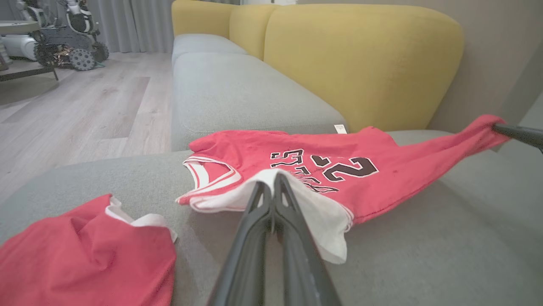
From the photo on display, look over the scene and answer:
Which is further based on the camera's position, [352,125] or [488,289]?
[352,125]

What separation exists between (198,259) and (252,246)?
0.182 metres

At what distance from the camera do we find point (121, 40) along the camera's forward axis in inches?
108.45

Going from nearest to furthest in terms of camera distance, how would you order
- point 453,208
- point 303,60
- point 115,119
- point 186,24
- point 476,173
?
point 453,208
point 476,173
point 303,60
point 115,119
point 186,24

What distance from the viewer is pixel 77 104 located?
1352 millimetres

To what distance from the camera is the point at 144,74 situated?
6.707ft

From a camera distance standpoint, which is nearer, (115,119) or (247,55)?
(115,119)

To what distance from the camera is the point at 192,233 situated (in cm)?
24.3

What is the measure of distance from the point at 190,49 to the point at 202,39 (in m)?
0.577

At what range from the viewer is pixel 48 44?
1.918m

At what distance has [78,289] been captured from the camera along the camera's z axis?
0.508ft

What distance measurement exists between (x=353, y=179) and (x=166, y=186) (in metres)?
0.280

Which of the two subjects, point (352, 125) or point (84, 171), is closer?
point (84, 171)

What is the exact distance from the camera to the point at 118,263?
168mm

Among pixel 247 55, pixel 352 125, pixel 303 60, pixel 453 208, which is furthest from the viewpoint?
pixel 247 55

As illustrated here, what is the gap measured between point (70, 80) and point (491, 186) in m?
2.664

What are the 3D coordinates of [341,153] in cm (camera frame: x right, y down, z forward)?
(13.3, -1.7, 39.6)

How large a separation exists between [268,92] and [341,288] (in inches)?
26.35

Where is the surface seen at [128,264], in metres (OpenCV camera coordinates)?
(-0.119, 0.085, 0.169)

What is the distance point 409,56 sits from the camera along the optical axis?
0.578 meters

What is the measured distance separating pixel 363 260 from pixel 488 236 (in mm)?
209

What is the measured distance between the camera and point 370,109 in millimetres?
690

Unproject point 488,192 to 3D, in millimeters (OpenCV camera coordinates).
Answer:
(402, 56, 365)
